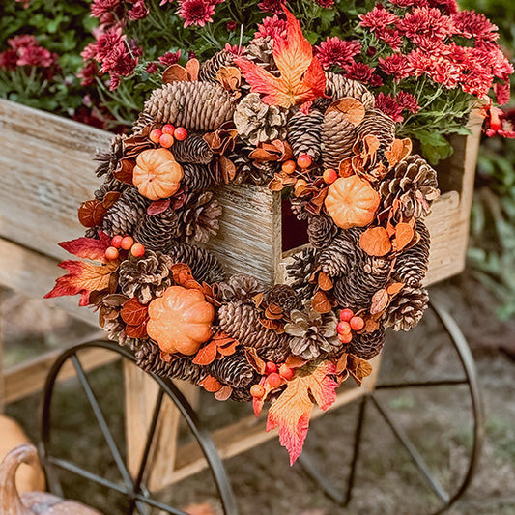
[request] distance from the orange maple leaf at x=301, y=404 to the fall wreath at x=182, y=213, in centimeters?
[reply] 19.4 cm.
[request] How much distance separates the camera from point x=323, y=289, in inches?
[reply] 37.3 in.
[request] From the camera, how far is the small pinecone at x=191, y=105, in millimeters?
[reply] 967 mm.
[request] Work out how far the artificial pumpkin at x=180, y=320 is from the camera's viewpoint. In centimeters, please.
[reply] 94.2 cm.
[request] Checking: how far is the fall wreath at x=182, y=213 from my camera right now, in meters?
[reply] 0.991 m.
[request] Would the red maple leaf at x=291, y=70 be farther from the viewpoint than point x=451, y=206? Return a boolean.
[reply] False
